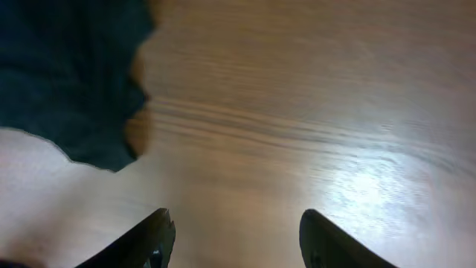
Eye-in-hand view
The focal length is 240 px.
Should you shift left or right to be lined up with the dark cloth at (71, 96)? Left, as far as I can tell.
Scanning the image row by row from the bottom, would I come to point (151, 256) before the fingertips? Yes.
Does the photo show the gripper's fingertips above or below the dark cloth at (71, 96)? In the photo, the gripper's fingertips are below the dark cloth at (71, 96).
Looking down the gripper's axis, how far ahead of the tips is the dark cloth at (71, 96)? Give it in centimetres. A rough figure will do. 16 centimetres more.
